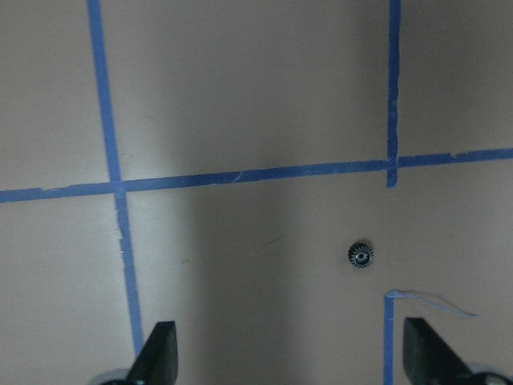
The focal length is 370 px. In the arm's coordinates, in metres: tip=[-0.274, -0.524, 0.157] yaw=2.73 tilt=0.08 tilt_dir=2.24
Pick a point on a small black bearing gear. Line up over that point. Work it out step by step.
Small black bearing gear: at (361, 253)
Going straight down, the gripper lands at: (258, 227)
Error right in the picture ≈ 0.094 m
Error up in the picture ≈ -0.028 m
Picture right, in the arm's axes = (cos(yaw), sin(yaw)) = (cos(2.73), sin(2.73)) = (-0.916, 0.400)
Picture up, in the arm's axes = (-sin(yaw), cos(yaw)) = (-0.400, -0.916)
Move = error right × picture right + error up × picture up = 0.094 × (-0.916, 0.400) + (-0.028) × (-0.400, -0.916) = (-0.075, 0.063) m
Goal = tip + move = (-0.274, -0.524) + (-0.075, 0.063) = (-0.349, -0.461) m
Distance to move = √((-0.075)² + 0.063²) = 0.098 m
Already lined up (within 0.02 m)? 0.098 ≥ 0.02, so no
